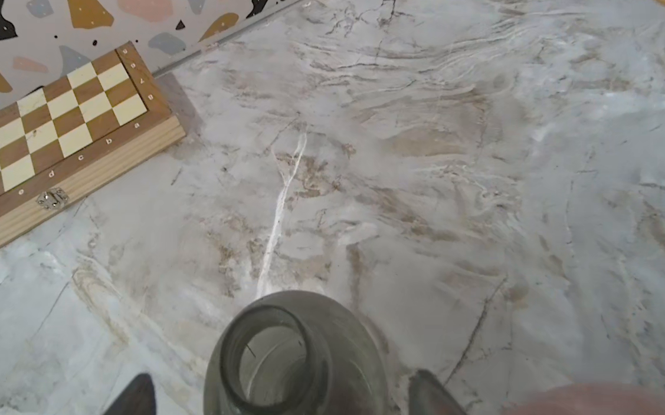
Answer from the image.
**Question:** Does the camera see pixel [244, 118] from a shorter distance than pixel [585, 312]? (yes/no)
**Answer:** No

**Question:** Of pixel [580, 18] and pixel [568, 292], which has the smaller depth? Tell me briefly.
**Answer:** That's pixel [568, 292].

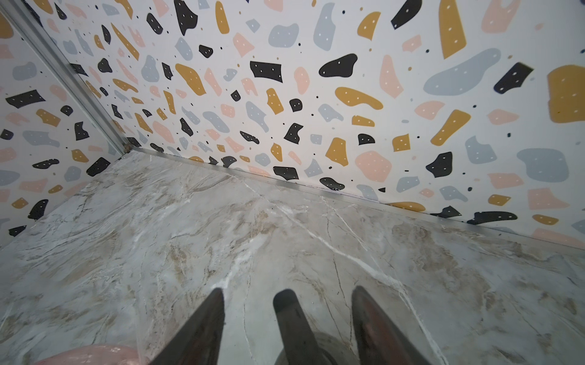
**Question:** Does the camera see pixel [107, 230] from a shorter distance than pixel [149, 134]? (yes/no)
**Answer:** Yes

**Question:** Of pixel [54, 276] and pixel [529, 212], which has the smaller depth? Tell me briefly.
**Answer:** That's pixel [529, 212].

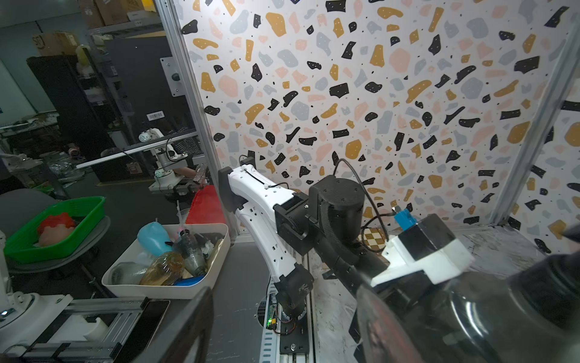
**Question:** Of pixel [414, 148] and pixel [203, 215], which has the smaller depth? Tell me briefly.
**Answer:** That's pixel [414, 148].

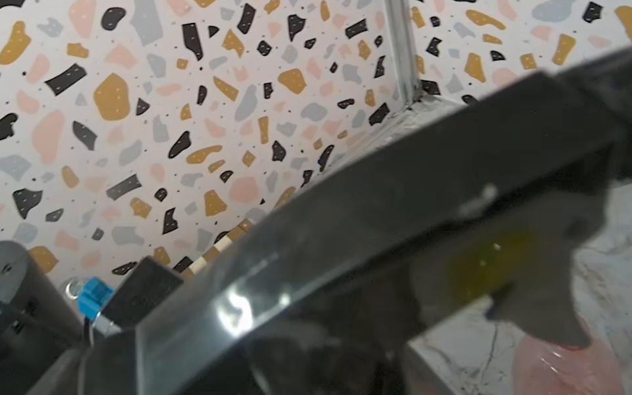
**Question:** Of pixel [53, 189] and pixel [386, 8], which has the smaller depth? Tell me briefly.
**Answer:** That's pixel [53, 189].

